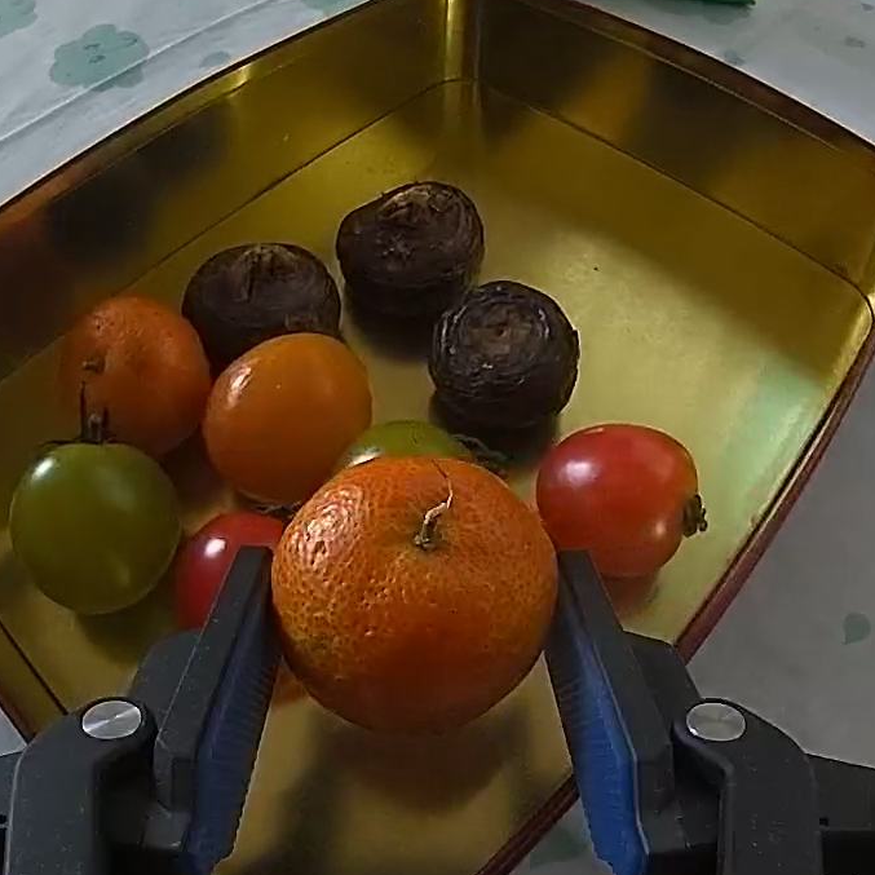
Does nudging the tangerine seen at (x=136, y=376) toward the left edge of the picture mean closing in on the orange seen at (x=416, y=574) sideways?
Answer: No
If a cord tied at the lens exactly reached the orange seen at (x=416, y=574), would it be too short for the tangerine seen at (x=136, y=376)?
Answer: Yes
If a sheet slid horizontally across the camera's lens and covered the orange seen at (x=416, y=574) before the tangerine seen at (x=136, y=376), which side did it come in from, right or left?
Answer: Right
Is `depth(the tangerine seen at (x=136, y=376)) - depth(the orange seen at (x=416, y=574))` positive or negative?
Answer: Positive
